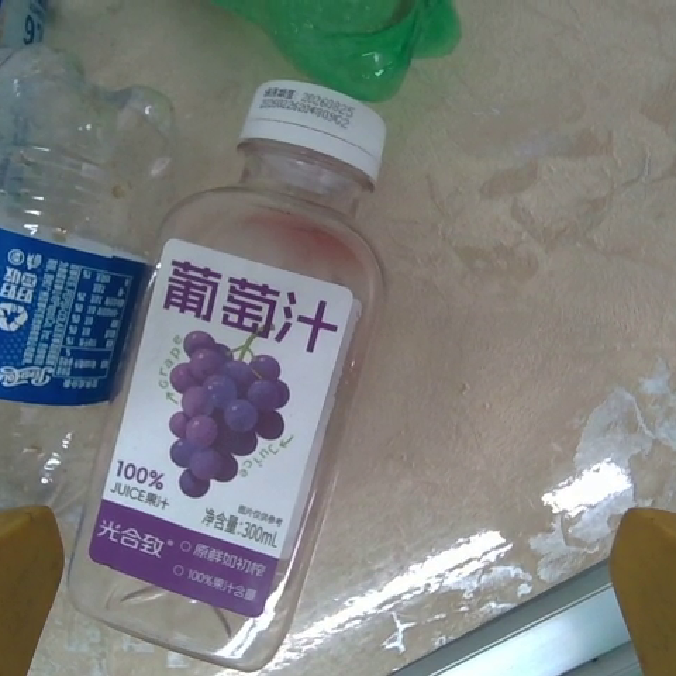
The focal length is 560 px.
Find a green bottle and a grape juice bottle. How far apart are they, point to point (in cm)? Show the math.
Green bottle: at (355, 45), depth ≈ 13.1 cm
Grape juice bottle: at (199, 531), depth ≈ 15.0 cm
Difference in the image plane ≈ 12.9 cm
Depth difference = 15.0 - 13.1 = 1.9 cm
Total distance = √(difference in the image plane² + depth difference²) = √(12.9² + 1.9²) = 13.0 cm
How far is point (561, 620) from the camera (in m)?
0.187
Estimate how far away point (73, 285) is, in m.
0.141
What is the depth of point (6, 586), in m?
0.081
